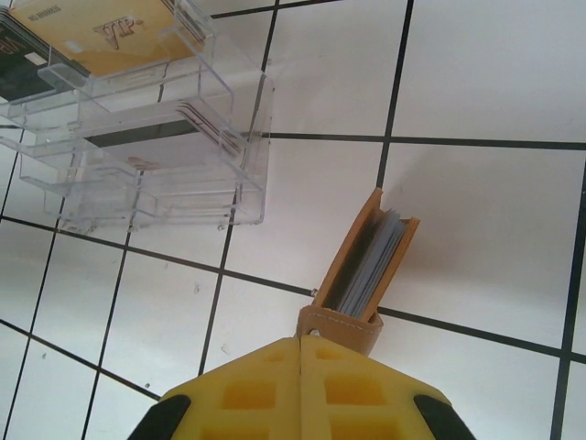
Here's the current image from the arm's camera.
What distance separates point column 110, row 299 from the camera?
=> 29.7 cm
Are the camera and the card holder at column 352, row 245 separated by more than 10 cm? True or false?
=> true
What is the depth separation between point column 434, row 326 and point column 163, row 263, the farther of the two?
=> 8.7 cm
